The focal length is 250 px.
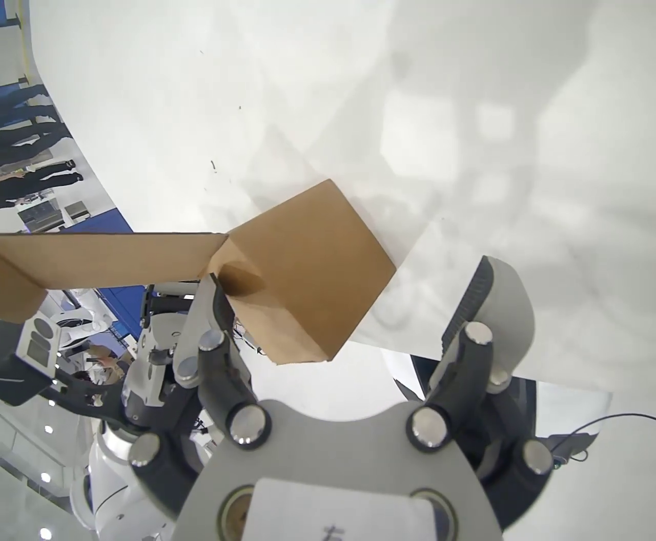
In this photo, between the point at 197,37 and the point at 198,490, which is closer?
the point at 198,490

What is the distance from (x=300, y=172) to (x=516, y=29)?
0.408 feet

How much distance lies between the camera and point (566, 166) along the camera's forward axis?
0.299 feet

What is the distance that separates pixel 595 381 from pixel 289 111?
0.770 ft

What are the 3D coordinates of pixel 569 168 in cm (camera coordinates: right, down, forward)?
(8.9, -3.6, 9.1)

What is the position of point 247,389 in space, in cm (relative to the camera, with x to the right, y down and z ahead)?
(-2.7, 3.9, 7.3)

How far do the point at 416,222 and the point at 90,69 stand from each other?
429 millimetres

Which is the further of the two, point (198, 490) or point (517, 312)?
point (517, 312)

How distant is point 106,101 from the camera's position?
27.9 centimetres

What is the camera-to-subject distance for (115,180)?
0.422m

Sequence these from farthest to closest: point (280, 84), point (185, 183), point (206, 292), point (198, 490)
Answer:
point (185, 183) > point (280, 84) > point (206, 292) > point (198, 490)

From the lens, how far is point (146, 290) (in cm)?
22.0

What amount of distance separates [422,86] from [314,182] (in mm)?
82

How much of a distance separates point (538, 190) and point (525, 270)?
0.040m

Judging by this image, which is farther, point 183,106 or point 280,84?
point 183,106

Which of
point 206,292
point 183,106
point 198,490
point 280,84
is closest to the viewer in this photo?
point 198,490

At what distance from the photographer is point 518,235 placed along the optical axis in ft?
0.375

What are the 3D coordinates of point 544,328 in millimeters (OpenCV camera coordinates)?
(112, 36, 131)

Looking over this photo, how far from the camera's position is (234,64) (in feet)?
0.490

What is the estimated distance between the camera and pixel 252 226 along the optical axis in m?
0.120

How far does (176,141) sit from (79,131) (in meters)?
0.381

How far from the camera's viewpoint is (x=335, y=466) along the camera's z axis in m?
0.050

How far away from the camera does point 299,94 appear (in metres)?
0.136
